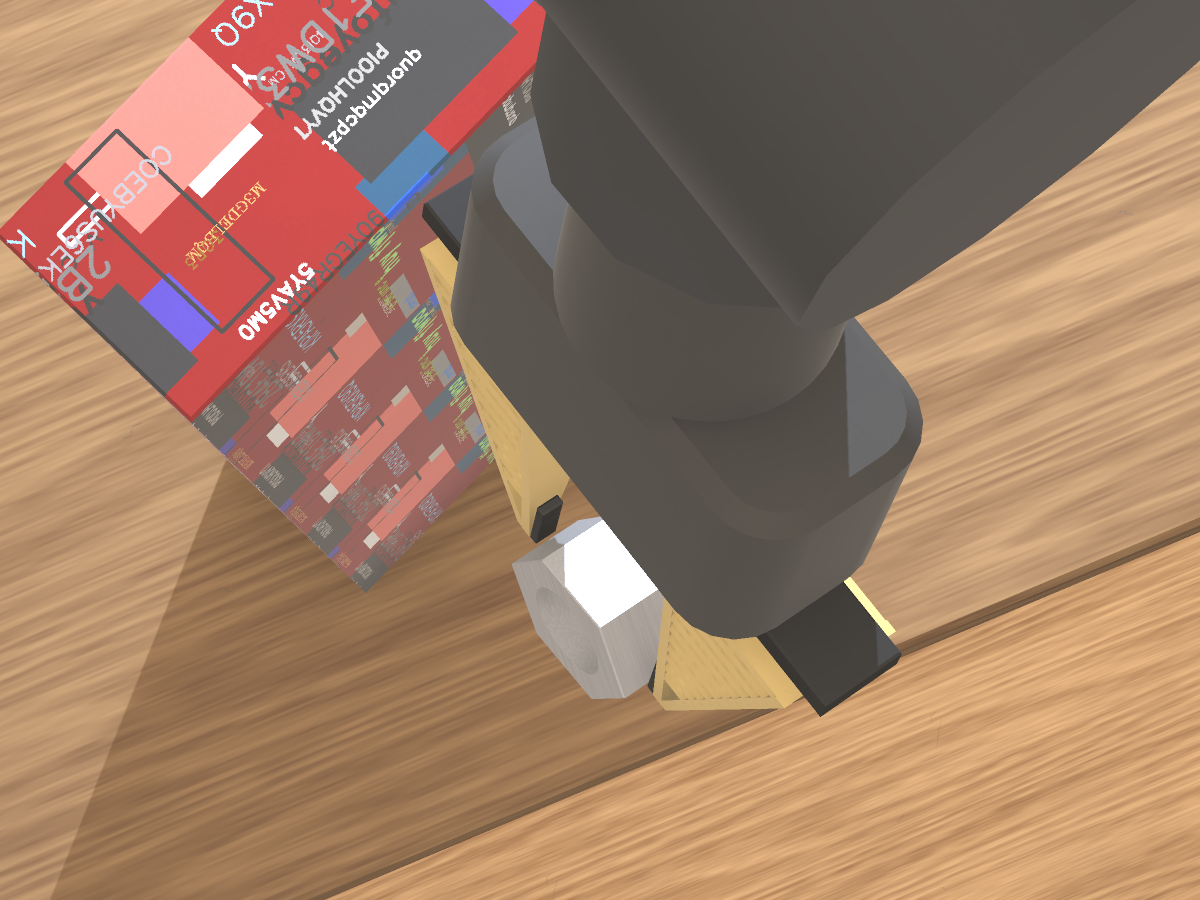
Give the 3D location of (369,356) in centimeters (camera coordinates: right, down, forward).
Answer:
(-5.3, -2.2, 83.4)

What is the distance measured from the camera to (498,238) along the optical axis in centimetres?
60.0

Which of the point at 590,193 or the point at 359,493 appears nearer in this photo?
the point at 590,193

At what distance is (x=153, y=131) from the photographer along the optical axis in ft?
2.485

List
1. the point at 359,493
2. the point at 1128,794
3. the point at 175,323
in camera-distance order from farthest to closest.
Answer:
1. the point at 1128,794
2. the point at 359,493
3. the point at 175,323

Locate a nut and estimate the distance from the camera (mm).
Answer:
[593, 608], 704 mm

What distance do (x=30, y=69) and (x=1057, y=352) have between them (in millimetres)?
319

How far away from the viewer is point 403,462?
961mm

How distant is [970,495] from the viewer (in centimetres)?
106.1

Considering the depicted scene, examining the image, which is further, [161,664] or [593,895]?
[593,895]

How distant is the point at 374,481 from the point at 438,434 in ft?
0.097

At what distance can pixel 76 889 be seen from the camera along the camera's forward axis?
1.057 metres

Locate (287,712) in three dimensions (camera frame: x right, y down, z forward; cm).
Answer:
(-9.1, 7.7, 106.1)

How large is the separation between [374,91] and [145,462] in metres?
0.339

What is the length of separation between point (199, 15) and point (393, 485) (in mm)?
196

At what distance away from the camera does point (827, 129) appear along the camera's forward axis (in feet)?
1.444

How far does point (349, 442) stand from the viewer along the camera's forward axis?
2.912ft

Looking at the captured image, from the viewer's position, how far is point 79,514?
107.3 centimetres
